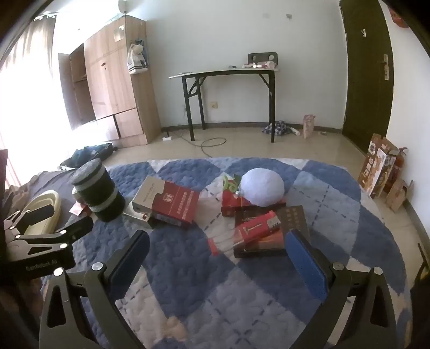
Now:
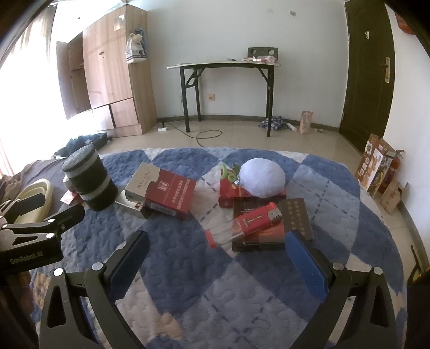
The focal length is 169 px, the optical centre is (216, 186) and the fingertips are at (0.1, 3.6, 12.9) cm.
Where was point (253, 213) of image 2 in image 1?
[253, 222]
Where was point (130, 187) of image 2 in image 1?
[137, 199]
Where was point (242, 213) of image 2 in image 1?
[243, 222]
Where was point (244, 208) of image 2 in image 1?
[245, 217]
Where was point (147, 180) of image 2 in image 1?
[152, 193]
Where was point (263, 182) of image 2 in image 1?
[262, 192]
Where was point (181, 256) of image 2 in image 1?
[186, 264]
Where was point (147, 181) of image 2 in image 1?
[152, 194]
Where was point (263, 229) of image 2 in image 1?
[262, 237]
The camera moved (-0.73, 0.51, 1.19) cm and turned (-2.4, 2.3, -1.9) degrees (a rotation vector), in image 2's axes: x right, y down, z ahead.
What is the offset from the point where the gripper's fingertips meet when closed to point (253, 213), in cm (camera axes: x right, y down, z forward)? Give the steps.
Same point in image 1: (253, 222)
Lens distortion: small
Without the rotation = (253, 222) rotated by (2.4, -2.3, 1.9) degrees = (245, 215)
Parallax in x = 245 - 253 = -8 px, too small to triangulate
Depth by eye ≈ 17.7 cm
Right of the camera = (x - centre x) × depth / focal length = (253 - 216) × 17.7 / 169 = 3.9 cm
Down from the camera = (y - centre y) × depth / focal length = (213 - 186) × 17.7 / 169 = 2.8 cm
From the fingertips = (right, down, depth) - fingertips = (3.9, 2.8, 17.7) - (0.1, 3.6, 12.9) = (3.8, -0.8, 4.8) cm
Would closing now pinch that exact spot? no
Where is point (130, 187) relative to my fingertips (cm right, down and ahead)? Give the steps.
Same point in image 1: (137, 199)
Lens distortion: small
Without the rotation = (137, 199) rotated by (2.4, -2.3, 1.9) degrees = (128, 189)
Parallax in x = 128 - 130 = -2 px, too small to triangulate
Depth by eye ≈ 20.8 cm
Right of the camera ≈ -11.6 cm
Down from the camera ≈ 0.1 cm
From the fingertips = (right, down, depth) - fingertips = (-11.6, 0.1, 20.8) - (0.1, 3.6, 12.9) = (-11.7, -3.5, 7.9) cm
Would closing now pinch that exact spot? no
